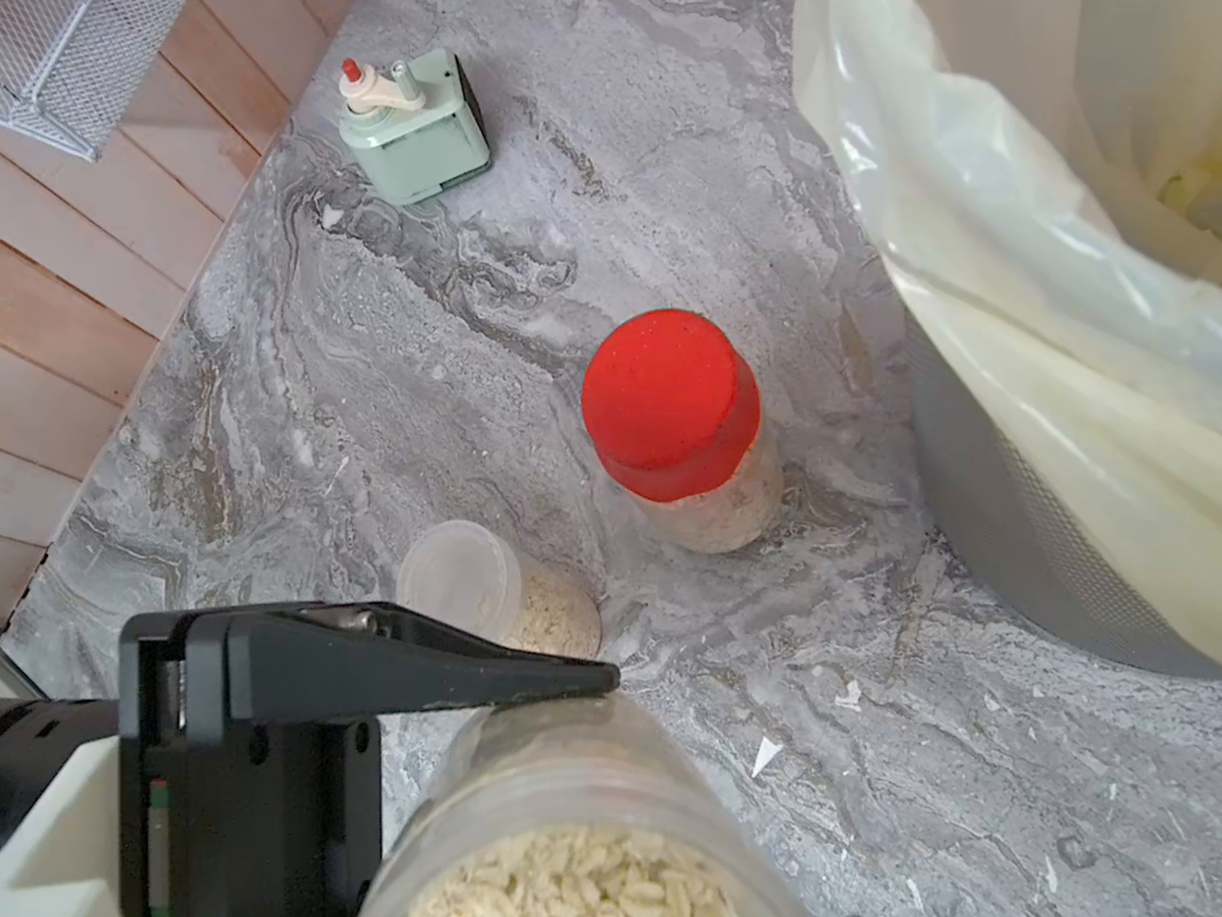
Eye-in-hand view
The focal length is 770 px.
the red lid near (673,394) width estimate (inches) = 3
the red lid near (673,394) camera range (inches) = 12
straight-line distance the jar near (467,577) to the red lid near (673,394) (inches) = 4
